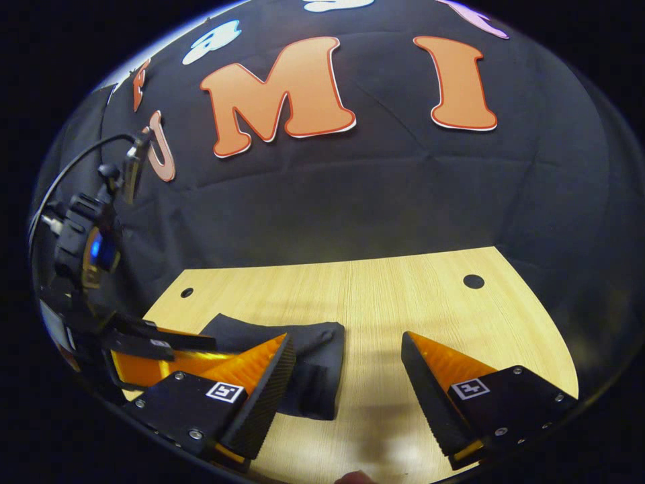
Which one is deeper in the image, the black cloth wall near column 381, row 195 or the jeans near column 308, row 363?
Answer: The black cloth wall.
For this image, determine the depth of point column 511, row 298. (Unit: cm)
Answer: Around 30.6 cm.
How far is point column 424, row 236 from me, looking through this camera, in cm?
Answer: Around 52.3 cm.
